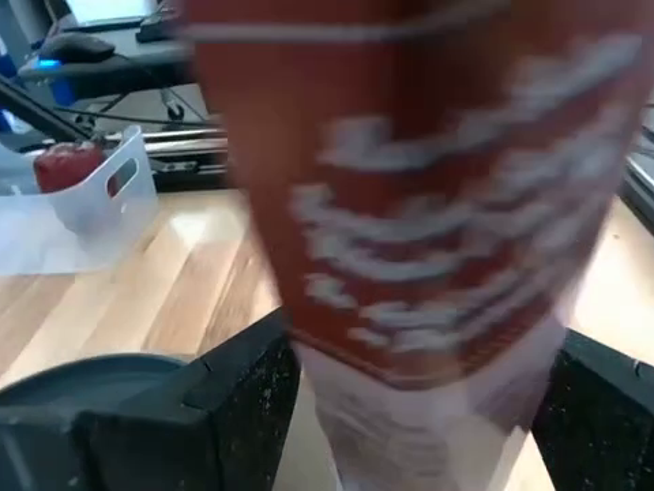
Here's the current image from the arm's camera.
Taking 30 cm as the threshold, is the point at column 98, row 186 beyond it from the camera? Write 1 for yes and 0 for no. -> 1
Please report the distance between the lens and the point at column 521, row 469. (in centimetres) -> 22.3 cm.
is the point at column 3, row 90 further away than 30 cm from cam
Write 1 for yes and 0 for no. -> 1
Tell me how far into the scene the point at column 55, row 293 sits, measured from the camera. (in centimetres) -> About 39.9 cm from the camera.
